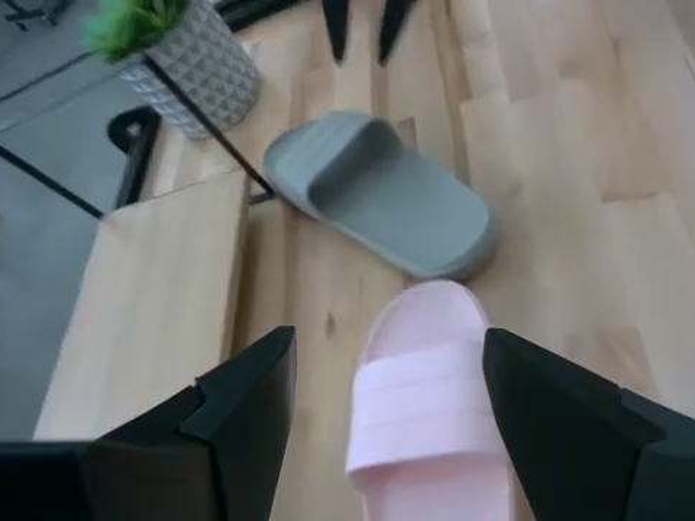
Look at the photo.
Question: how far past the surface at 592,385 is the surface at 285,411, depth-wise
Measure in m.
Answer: Just about 0.020 m.

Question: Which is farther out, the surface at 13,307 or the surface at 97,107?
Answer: The surface at 97,107, it's more distant.

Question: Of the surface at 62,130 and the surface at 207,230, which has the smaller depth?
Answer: Looks like the surface at 207,230.

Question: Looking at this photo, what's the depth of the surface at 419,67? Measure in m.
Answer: Its depth is about 0.478 m.

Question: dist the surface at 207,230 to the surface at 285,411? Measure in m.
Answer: Around 0.363 m, point to point.

